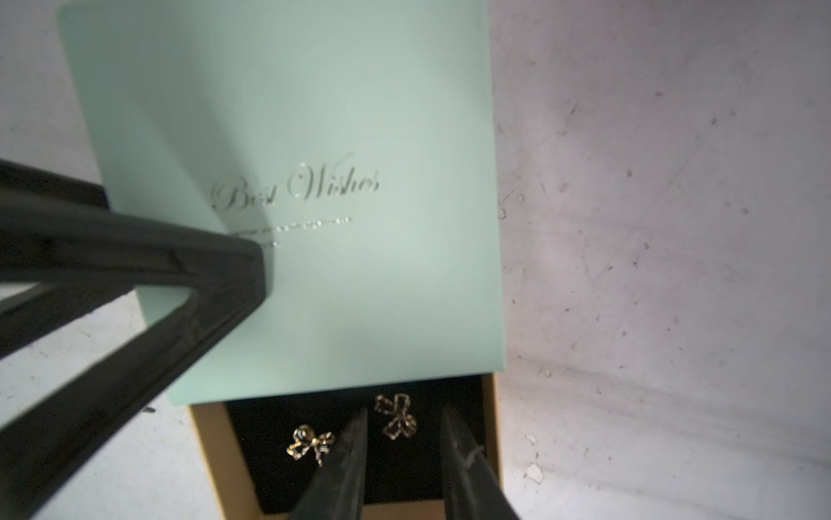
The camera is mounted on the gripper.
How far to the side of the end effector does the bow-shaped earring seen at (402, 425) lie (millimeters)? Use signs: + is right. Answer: -2
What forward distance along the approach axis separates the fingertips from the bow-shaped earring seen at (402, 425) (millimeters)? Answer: 9
